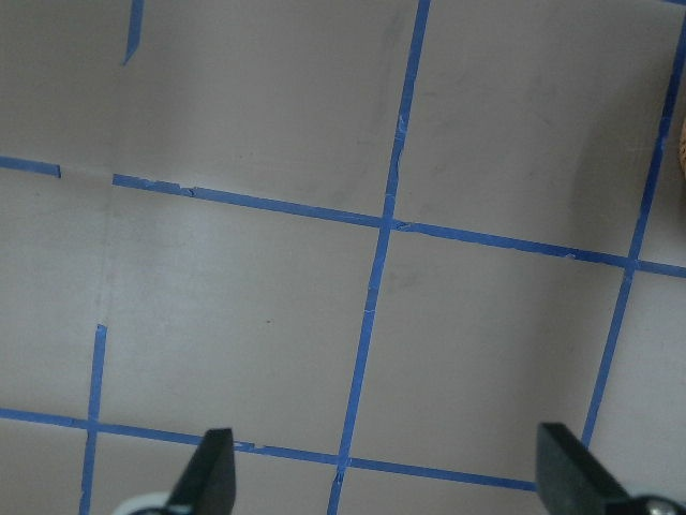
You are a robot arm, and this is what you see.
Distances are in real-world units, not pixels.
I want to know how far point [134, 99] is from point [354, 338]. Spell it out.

twenty-nine centimetres

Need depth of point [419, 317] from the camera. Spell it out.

forty-eight centimetres

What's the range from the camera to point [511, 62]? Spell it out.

forty-four centimetres

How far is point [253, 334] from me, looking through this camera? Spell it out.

forty-eight centimetres

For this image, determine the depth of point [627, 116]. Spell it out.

forty-five centimetres

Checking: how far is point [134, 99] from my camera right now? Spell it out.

forty-four centimetres

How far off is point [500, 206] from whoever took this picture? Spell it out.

forty-six centimetres

